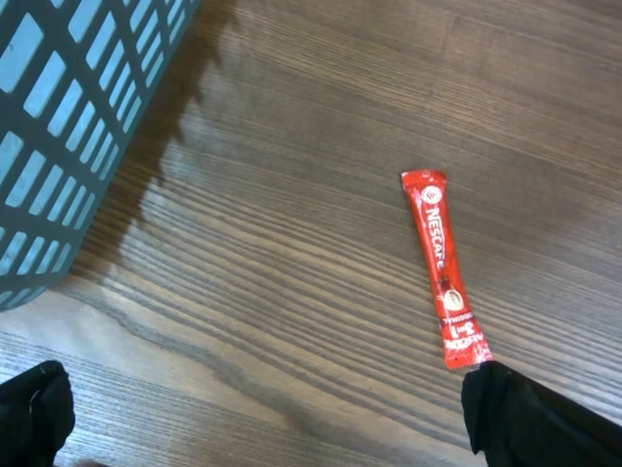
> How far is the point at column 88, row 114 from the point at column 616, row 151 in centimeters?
Around 41.1cm.
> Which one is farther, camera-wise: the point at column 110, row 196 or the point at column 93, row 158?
The point at column 110, row 196.
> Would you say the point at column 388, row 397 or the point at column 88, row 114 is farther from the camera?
The point at column 388, row 397.
